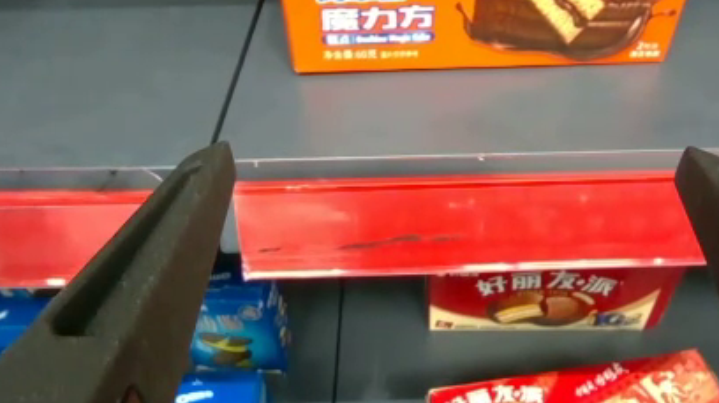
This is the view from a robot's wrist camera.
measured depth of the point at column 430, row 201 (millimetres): 233
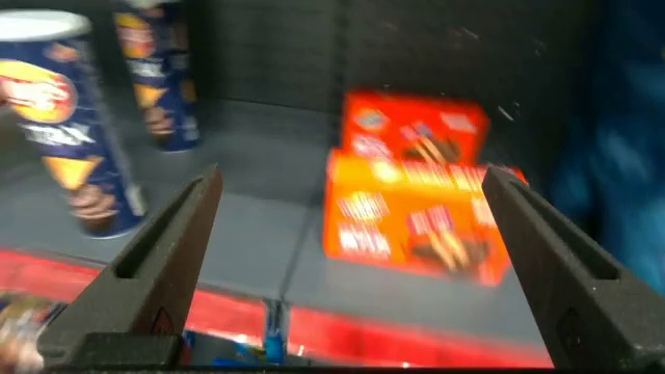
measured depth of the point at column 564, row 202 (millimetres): 409
